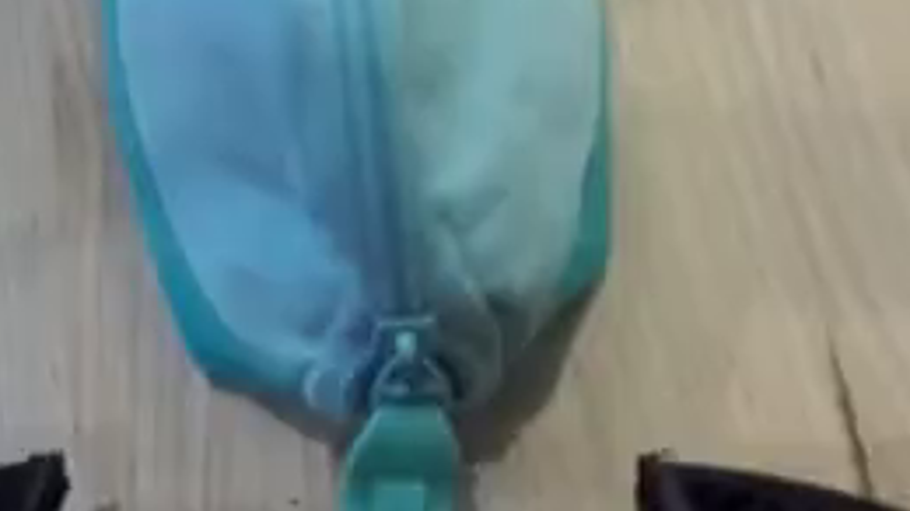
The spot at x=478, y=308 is 4.6 cm above the table.
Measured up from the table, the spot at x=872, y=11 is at 0.0 cm.
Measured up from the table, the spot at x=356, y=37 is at 6.7 cm.
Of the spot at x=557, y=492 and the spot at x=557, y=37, the spot at x=557, y=492 is lower.
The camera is 22.2 cm above the table.
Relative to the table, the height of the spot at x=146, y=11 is 4.3 cm.
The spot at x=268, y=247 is 4.6 cm above the table.
